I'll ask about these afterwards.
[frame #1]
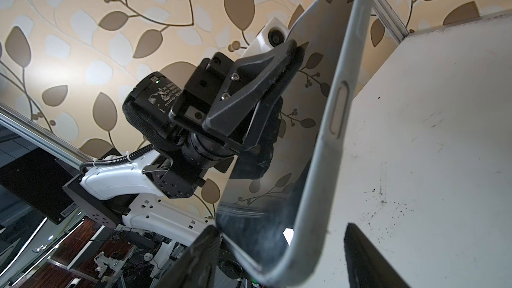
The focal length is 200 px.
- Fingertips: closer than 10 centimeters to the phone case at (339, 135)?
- yes
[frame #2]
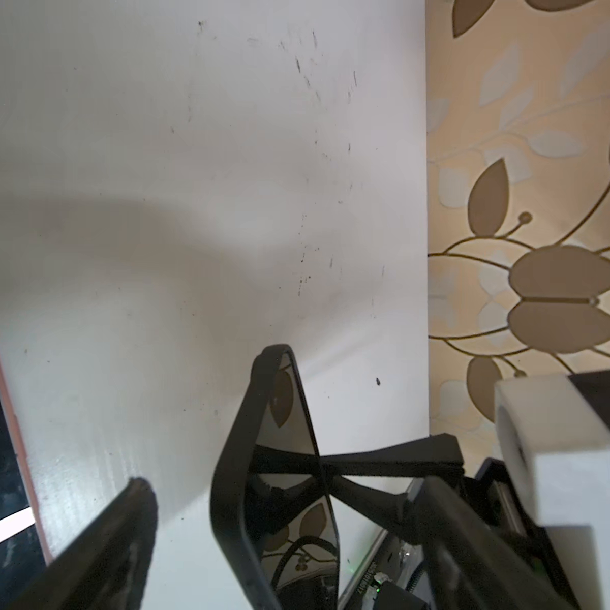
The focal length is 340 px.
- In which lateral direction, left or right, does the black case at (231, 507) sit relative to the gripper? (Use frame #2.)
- Should be left.
